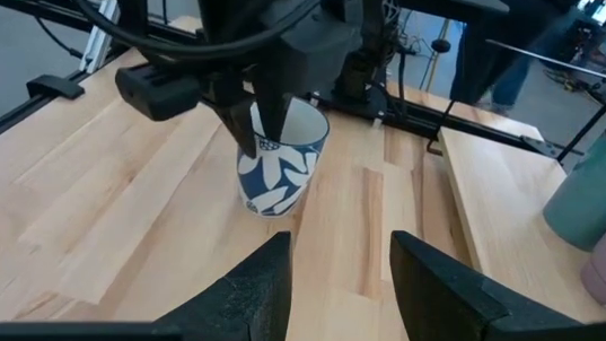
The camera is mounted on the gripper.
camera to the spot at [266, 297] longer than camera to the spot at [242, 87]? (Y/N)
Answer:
N.
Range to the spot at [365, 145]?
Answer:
545 millimeters.
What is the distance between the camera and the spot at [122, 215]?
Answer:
353 millimeters.
